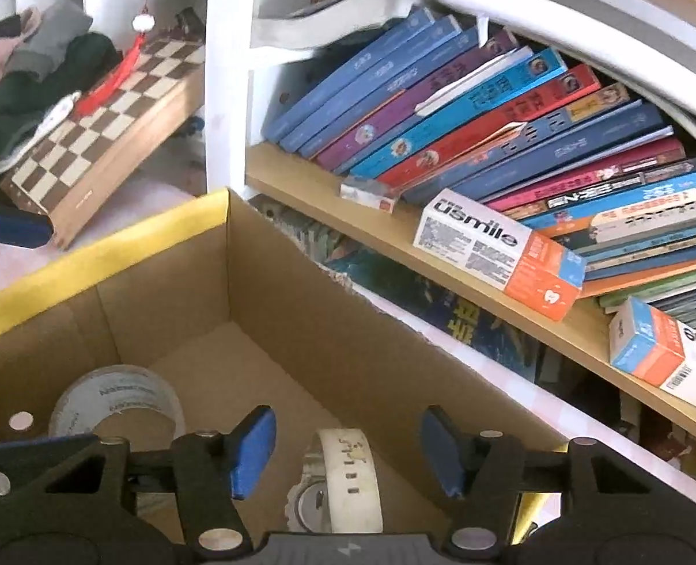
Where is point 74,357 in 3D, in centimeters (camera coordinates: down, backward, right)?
(4.4, -22.6, -17.0)

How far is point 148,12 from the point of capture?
1.959ft

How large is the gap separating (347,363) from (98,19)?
0.695 metres

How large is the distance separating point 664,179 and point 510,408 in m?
0.246

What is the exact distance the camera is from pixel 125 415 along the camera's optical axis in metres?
0.249

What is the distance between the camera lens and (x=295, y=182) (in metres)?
0.427

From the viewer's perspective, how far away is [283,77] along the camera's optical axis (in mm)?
424

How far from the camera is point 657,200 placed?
278 millimetres

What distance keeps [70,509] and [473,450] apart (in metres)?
0.086

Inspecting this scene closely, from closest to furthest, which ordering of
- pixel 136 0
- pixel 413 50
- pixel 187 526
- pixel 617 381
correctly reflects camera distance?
pixel 187 526 < pixel 617 381 < pixel 413 50 < pixel 136 0

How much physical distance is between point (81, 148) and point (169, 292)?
235 mm

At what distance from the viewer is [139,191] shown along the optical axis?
0.449 metres

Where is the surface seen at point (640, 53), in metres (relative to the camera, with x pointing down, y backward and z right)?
(-0.123, -0.162, 0.151)

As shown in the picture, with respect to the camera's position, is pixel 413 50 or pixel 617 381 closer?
pixel 617 381

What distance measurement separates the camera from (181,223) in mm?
240

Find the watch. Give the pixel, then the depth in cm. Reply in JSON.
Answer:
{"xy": [343, 484], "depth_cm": 16.2}

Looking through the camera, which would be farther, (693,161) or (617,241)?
(617,241)

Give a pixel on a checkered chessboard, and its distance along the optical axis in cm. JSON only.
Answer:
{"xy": [112, 119], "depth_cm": 37.4}

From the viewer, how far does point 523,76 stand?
29.7 centimetres
